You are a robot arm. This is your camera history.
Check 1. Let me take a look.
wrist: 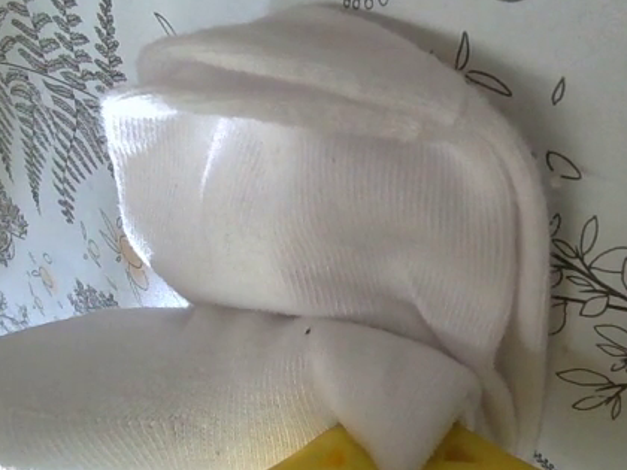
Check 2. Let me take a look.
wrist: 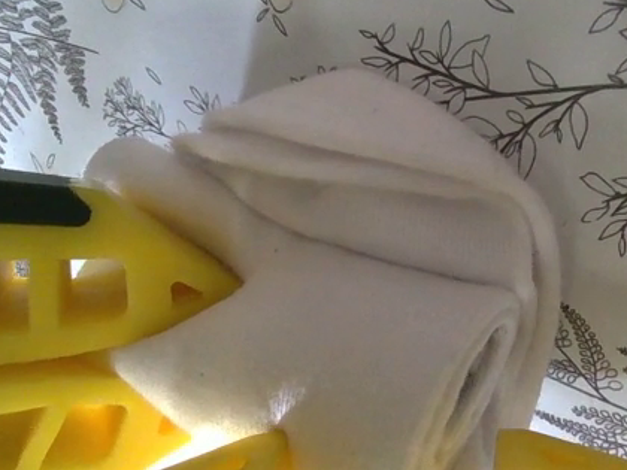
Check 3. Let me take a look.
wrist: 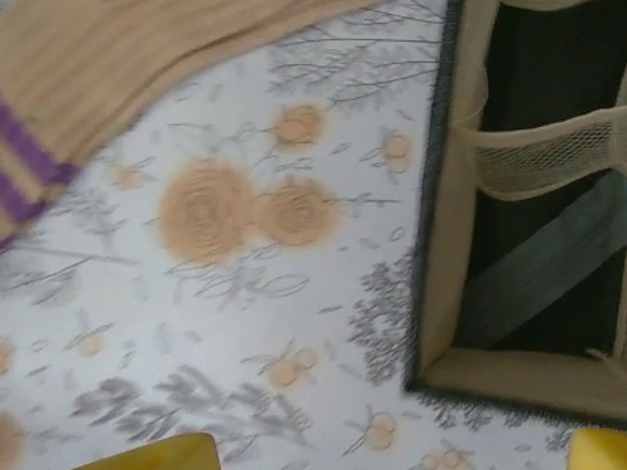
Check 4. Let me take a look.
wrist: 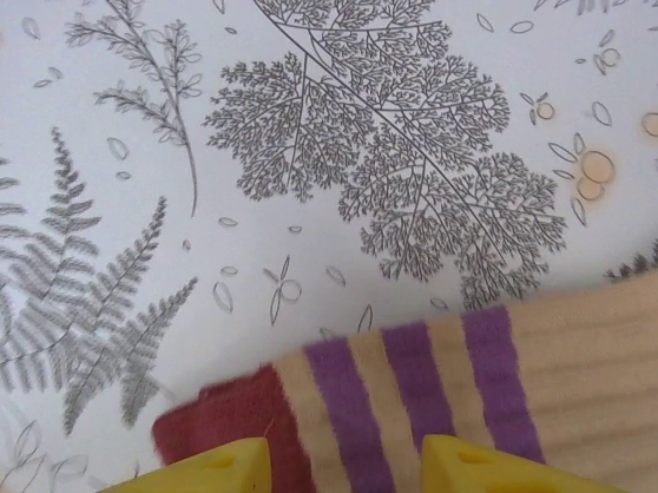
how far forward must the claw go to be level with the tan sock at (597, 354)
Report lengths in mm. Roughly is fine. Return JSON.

{"value_mm": 42}

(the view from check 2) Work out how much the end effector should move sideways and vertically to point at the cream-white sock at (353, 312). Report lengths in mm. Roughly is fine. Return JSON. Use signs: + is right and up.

{"right_mm": -6, "up_mm": 23}

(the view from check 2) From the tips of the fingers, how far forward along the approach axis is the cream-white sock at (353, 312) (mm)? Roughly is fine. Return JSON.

{"value_mm": 7}

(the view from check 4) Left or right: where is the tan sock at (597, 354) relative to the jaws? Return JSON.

{"value": "right"}

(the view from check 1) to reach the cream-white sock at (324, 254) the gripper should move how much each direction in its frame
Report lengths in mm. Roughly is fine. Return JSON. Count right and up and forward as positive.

{"right_mm": -11, "up_mm": 31, "forward_mm": 12}

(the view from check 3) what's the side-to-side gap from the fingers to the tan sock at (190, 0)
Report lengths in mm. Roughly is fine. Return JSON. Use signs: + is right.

{"right_mm": -87}

